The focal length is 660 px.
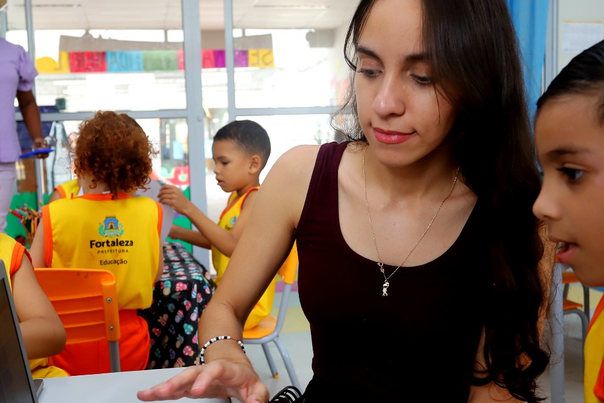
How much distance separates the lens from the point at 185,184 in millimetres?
4626

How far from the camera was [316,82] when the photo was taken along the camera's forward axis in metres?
4.82

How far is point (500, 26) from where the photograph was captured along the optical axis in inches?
40.8

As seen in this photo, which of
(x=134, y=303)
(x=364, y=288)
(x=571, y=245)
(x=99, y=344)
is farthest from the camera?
(x=134, y=303)

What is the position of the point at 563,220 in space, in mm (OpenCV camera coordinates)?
(272, 21, 706)

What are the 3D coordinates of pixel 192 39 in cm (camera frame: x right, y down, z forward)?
(-75, -109, 449)

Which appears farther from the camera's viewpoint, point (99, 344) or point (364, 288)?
point (99, 344)

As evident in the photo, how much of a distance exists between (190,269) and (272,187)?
4.89 ft

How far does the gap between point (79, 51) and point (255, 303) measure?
3.69 metres

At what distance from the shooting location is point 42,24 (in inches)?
169

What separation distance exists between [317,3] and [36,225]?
112 inches

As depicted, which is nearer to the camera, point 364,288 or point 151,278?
point 364,288

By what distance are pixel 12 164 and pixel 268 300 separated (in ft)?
5.42

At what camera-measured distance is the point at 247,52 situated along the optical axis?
4.69 metres

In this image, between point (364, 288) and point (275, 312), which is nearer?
point (364, 288)

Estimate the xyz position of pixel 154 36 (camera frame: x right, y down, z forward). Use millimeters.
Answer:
(-1001, -1112, 4486)

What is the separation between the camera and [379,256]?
1.10 metres

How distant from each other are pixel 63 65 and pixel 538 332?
4.00 metres

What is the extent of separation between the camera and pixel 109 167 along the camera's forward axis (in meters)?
2.37

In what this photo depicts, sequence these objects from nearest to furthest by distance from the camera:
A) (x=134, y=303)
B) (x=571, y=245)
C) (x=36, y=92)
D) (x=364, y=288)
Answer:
(x=571, y=245)
(x=364, y=288)
(x=134, y=303)
(x=36, y=92)

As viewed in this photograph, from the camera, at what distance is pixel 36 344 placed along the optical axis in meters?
1.23

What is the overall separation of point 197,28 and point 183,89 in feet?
1.36

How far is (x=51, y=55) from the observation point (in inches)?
170
